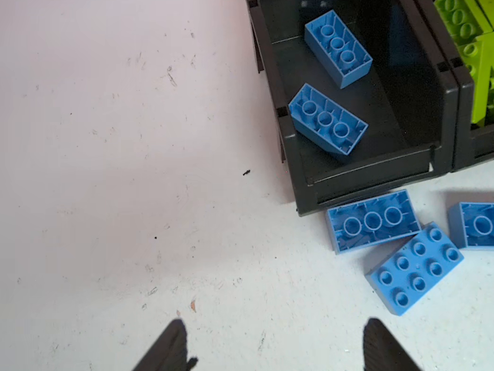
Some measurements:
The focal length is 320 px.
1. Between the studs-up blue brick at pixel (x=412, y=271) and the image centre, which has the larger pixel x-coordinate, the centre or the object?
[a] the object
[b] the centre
[a] the object
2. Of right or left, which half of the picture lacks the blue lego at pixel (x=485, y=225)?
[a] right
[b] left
[b] left
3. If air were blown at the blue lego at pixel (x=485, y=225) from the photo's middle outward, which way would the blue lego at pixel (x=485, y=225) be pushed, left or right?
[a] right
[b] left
[a] right
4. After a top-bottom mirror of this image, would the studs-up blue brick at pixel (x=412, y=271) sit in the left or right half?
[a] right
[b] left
[a] right
